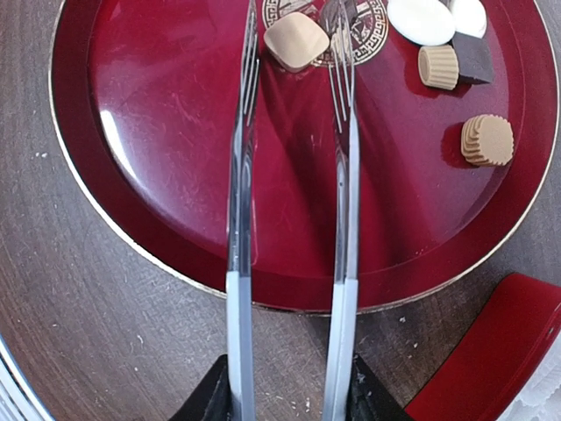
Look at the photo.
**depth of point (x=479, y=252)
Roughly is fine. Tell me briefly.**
13 centimetres or so.

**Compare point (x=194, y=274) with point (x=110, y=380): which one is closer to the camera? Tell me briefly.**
Going with point (x=194, y=274).

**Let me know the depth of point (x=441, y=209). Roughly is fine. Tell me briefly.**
Point (x=441, y=209) sits about 15 centimetres away.

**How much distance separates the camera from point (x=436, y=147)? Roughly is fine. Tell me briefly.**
Somewhere near 14 centimetres.

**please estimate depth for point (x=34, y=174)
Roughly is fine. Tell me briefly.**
Close to 14 centimetres.

